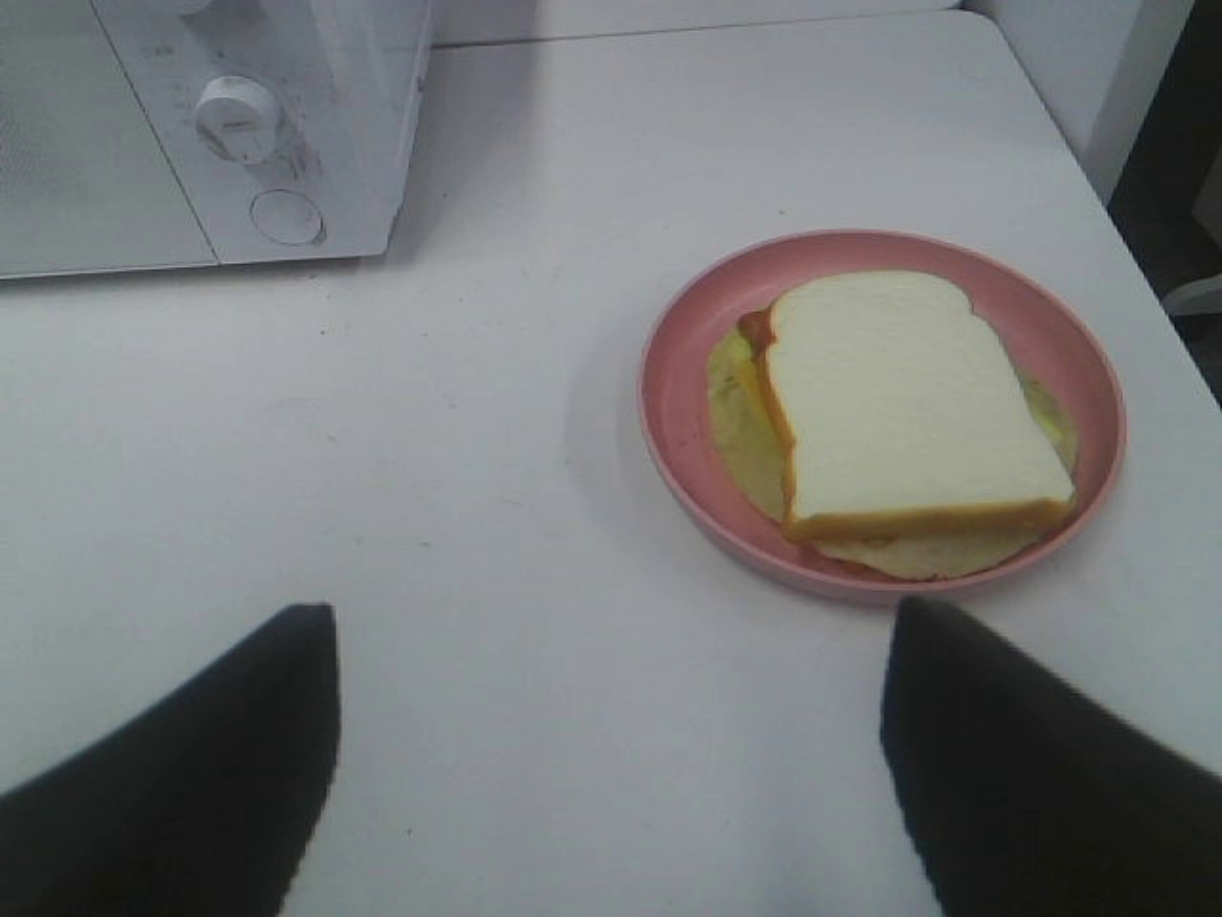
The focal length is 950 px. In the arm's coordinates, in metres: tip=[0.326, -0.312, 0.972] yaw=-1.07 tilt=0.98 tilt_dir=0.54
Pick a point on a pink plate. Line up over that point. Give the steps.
Pink plate: pixel (673, 409)
Going straight down, the gripper lands: below the picture
Error right in the picture ≈ 0.021 m
Error up in the picture ≈ 0.218 m
Picture right, in the arm's axes = (cos(yaw), sin(yaw)) = (cos(-1.07), sin(-1.07)) = (0.480, -0.877)
Picture up, in the arm's axes = (-sin(yaw), cos(yaw)) = (0.877, 0.480)
Move = error right * picture right + error up * picture up = 0.021 * (0.480, -0.877) + 0.218 * (0.877, 0.480) = (0.201, 0.086) m
New position = tip + move = (0.326, -0.312) + (0.201, 0.086) = (0.527, -0.226) m
Distance to move = sqrt(0.201^2 + 0.086^2) = 0.219 m
Lined up before moving (within 0.02 m)? 0.219 >= 0.02, so no
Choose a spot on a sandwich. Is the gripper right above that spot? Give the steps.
Sandwich: pixel (909, 409)
Going straight down, the gripper lands: below the picture
Error right in the picture ≈ 0.116 m
Error up in the picture ≈ 0.185 m
Picture right, in the arm's axes = (cos(yaw), sin(yaw)) = (cos(-1.07), sin(-1.07)) = (0.480, -0.877)
Picture up, in the arm's axes = (-sin(yaw), cos(yaw)) = (0.877, 0.480)
Move = error right * picture right + error up * picture up = 0.116 * (0.480, -0.877) + 0.185 * (0.877, 0.480) = (0.218, -0.013) m
New position = tip + move = (0.326, -0.312) + (0.218, -0.013) = (0.544, -0.325) m
Distance to move = sqrt(0.218^2 + (-0.013)^2) = 0.218 m
Lined up (within 0.02 m)? 0.218 >= 0.02, so no
